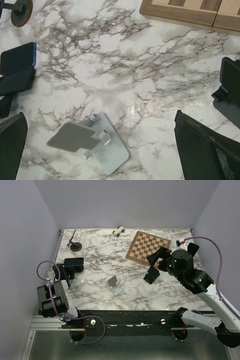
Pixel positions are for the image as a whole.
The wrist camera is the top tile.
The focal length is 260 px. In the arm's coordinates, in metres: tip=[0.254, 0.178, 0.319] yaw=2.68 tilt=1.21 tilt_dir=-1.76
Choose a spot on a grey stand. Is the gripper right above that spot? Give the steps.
Grey stand: at (89, 141)
Spot straight below the gripper: (222, 138)
Gap right in the image ≈ -0.210 m
Gap up in the image ≈ 0.000 m
Image right, in the arm's axes = (cos(yaw), sin(yaw)) = (cos(2.68), sin(2.68)) = (-0.895, 0.445)
Image up, in the arm's axes = (-sin(yaw), cos(yaw)) = (-0.445, -0.895)
Move = gap right × image right + gap up × image up = -0.210 × (-0.895, 0.445) + 0.000 × (-0.445, -0.895) = (0.188, -0.093) m
Goal = tip + move = (0.254, 0.178) + (0.188, -0.093) = (0.442, 0.085) m
Distance to move = √(0.188² + (-0.093)²) = 0.210 m
Lined up (within 0.02 m)? 0.210 ≥ 0.02, so no
